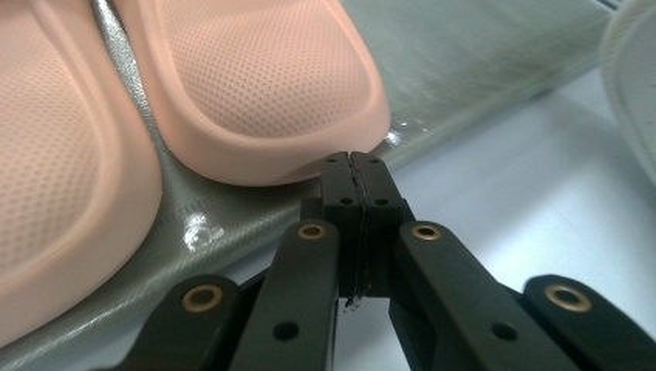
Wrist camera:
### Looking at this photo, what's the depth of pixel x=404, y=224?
about 7.8cm

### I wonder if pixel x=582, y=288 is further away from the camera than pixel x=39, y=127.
no

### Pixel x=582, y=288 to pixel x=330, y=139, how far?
about 7.8cm

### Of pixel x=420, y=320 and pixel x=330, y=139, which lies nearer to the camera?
pixel x=420, y=320

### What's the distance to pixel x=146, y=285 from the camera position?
about 9.9cm

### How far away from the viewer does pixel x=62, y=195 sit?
about 8.5cm

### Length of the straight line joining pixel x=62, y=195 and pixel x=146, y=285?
about 3.3cm

